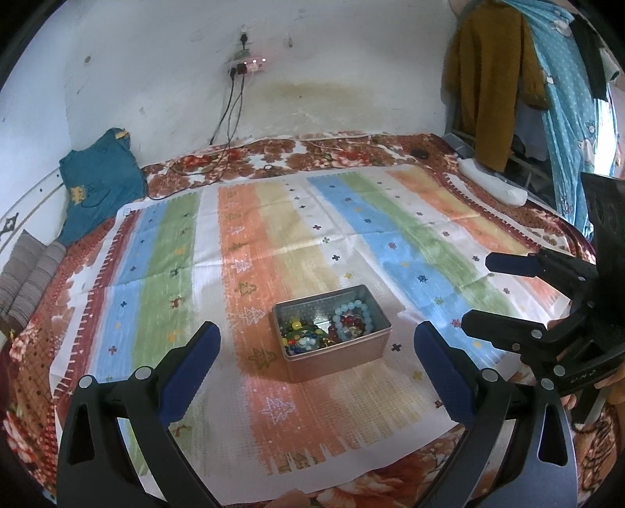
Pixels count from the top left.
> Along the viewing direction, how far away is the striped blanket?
about 49.7 cm
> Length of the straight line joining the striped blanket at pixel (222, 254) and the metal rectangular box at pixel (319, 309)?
about 26.7 cm
